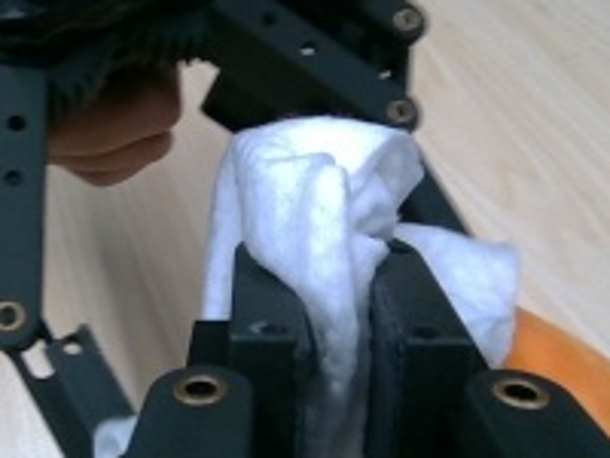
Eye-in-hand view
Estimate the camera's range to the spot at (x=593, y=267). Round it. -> 11 inches.
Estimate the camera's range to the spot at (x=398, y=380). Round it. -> 3 inches.
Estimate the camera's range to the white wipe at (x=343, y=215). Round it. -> 3 inches.
